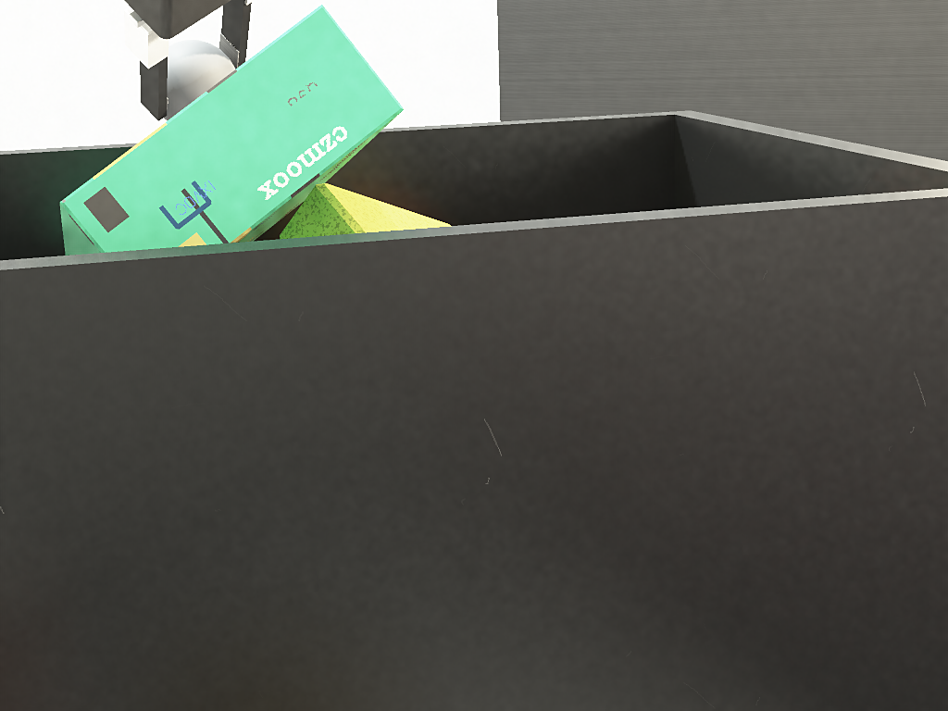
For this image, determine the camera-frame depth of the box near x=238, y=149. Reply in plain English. It's 411 millimetres away.
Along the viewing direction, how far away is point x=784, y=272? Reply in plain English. About 391 millimetres.
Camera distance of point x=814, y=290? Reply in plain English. Maybe 395 millimetres.
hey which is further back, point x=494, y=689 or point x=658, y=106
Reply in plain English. Probably point x=658, y=106.
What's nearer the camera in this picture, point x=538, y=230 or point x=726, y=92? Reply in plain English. Point x=538, y=230 is closest.
